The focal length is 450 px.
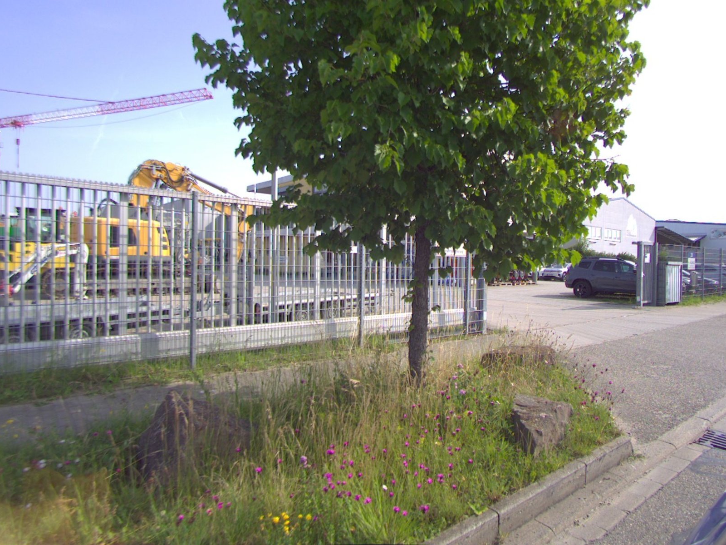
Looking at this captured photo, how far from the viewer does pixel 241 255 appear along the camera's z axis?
19.3ft

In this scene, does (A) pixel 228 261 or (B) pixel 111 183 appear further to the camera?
(A) pixel 228 261

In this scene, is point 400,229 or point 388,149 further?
point 400,229

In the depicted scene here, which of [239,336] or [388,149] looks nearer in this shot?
[388,149]

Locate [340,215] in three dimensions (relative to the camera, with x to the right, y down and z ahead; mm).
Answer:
(-151, -370, 3012)

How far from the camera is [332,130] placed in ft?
7.41

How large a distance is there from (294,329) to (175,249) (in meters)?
1.99

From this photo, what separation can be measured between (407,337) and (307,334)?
6.70 ft

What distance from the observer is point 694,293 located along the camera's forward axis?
1657cm

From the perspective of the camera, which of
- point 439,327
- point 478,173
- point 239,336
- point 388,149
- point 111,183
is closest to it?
point 388,149

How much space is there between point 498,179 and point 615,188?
99 cm

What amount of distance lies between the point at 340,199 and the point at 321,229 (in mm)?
426

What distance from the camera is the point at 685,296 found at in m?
15.9

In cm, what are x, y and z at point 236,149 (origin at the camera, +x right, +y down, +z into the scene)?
(-95, -90, 344)

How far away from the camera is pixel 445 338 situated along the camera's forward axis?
26.0 feet

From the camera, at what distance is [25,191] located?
4649mm

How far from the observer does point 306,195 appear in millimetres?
3250

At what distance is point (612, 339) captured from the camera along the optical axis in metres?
8.32

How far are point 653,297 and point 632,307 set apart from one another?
1.80 m

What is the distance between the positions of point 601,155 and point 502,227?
921 millimetres

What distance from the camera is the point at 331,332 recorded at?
22.7 feet

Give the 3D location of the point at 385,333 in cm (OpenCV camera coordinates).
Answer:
(40, 105, 806)

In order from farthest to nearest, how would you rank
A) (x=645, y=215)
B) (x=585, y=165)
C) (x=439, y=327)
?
(x=645, y=215) → (x=439, y=327) → (x=585, y=165)
